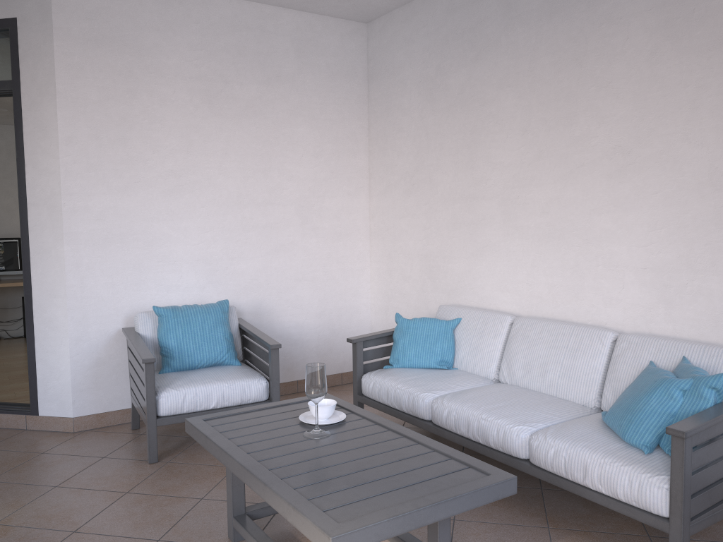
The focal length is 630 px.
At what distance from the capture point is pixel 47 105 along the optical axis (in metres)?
3.85

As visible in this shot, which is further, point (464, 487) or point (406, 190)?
point (406, 190)

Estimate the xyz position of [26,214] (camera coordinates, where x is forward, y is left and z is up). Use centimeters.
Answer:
(394, 211, 35)

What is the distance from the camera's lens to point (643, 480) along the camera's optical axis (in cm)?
228

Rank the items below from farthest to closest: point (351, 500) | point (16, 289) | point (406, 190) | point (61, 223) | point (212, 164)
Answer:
point (16, 289) > point (406, 190) > point (212, 164) > point (61, 223) > point (351, 500)

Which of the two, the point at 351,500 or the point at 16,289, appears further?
the point at 16,289

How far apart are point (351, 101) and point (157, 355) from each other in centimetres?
246

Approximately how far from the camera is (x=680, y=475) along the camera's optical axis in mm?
2154

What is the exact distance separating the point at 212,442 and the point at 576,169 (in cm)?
235

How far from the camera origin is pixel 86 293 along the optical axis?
3.99 m

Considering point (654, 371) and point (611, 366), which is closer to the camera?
point (654, 371)

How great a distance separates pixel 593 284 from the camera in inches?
132

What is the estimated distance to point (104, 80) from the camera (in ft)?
13.0

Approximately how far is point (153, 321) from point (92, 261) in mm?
547

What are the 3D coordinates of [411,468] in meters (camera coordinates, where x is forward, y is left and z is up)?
(2.15, -0.17, -0.68)

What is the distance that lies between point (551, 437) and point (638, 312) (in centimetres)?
91

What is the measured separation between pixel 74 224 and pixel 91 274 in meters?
0.33

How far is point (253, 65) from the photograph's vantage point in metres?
4.51

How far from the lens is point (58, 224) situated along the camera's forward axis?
12.8ft

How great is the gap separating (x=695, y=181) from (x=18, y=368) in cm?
618

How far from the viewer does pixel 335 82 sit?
488cm

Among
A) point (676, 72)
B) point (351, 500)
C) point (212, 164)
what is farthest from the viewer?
point (212, 164)

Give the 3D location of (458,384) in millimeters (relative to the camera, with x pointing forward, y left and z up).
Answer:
(3515, -545, -636)
